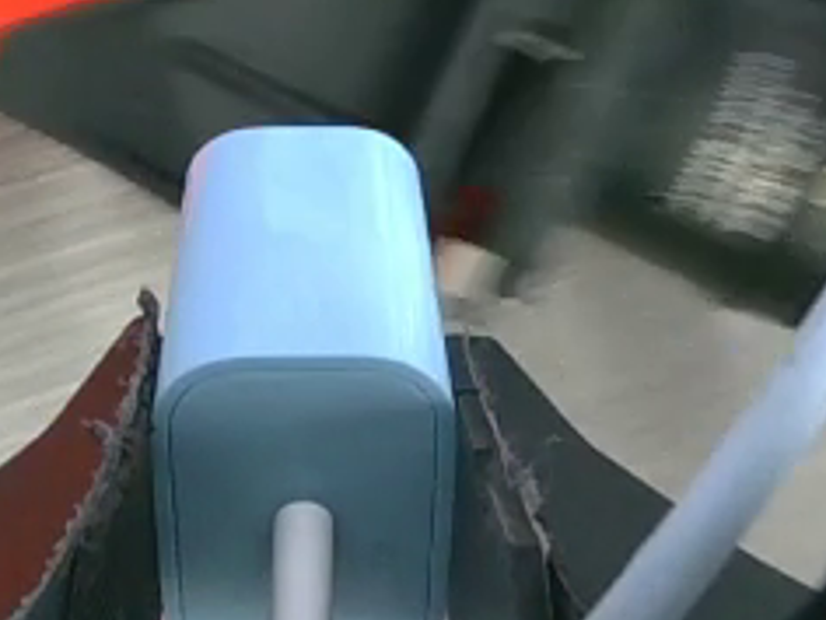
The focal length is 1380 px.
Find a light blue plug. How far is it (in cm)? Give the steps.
Pixel: (302, 345)
Opposite edges: (155, 406), (453, 406)
Apparent size = 453 - 155 = 298 px
True size: about 2.6 cm
Distance = focal length * true size / apparent size = 1380 * 2.6 / 298 = 12.0 cm
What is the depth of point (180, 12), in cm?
22.7
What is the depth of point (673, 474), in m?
0.369
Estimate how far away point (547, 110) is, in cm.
22.2
